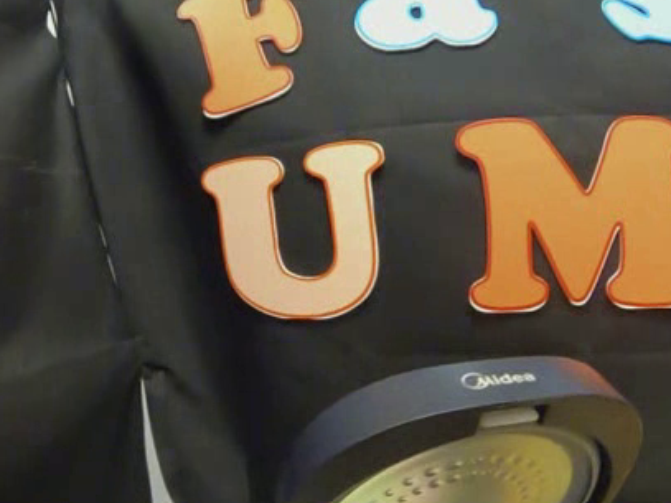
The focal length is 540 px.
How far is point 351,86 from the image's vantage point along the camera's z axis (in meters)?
0.853

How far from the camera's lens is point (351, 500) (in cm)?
27.3

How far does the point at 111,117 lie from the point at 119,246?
12.55 inches

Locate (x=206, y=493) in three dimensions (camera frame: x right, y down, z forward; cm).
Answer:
(-26.1, 61.5, 103.7)

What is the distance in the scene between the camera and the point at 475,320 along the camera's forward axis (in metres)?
0.796

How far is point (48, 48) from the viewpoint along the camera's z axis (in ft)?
3.264

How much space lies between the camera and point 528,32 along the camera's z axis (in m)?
0.755

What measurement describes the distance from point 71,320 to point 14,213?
245 millimetres

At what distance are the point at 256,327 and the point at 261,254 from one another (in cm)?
15.5

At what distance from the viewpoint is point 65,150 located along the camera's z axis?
960mm

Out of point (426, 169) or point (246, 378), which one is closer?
point (426, 169)

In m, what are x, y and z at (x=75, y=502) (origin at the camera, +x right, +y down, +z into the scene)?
(-0.451, 0.521, 0.769)

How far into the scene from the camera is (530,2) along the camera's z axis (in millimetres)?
751

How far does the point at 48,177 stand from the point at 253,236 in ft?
1.359

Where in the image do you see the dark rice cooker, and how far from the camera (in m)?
[457, 485], 0.286 m

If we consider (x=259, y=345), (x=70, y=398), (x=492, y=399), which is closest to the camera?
(x=492, y=399)

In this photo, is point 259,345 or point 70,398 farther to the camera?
point 259,345

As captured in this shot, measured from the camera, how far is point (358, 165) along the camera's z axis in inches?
33.42
